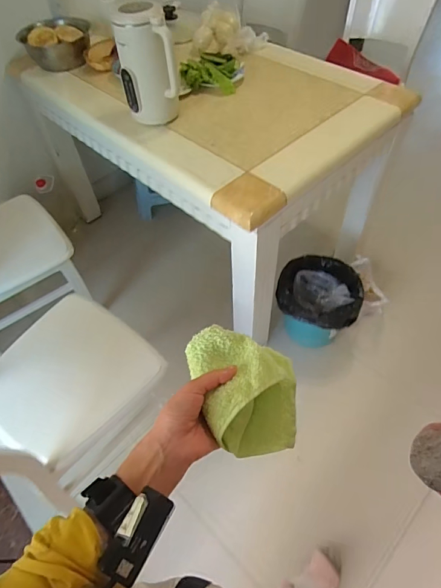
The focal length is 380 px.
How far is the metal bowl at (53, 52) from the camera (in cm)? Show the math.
Edge pixels: (15, 39), (89, 39)
Real size ≈ 26.8 cm
Size in pixels = 89 − 15 = 74 px
Depth = focal length × real size ÷ size in pixels = 380 × 26.8 ÷ 74 = 137.6 cm
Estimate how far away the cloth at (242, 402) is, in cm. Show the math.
Edge pixels: (240, 333), (240, 458)
Real size ≈ 14.9 cm
Size in pixels = 458 − 333 = 125 px
Depth = focal length × real size ÷ size in pixels = 380 × 14.9 ÷ 125 = 45.3 cm
